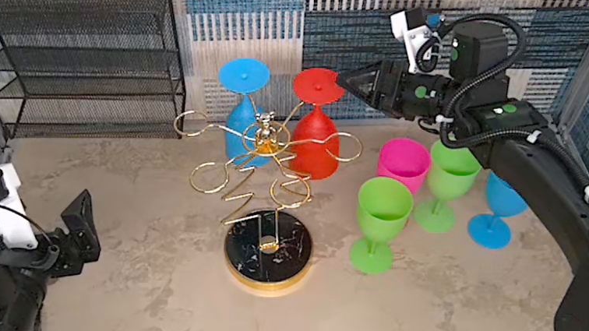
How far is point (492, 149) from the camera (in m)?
0.667
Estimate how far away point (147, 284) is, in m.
1.000
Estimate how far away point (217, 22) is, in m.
1.085
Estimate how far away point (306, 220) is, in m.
1.075
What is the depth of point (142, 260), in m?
1.027
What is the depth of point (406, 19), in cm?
79.7
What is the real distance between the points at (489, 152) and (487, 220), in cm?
41.9
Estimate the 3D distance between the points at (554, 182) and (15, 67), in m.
0.943
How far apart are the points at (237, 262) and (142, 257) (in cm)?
17.2
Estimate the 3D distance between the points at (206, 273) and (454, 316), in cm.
41.5
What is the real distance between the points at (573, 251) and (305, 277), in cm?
49.9
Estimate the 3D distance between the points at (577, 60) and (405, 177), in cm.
50.9
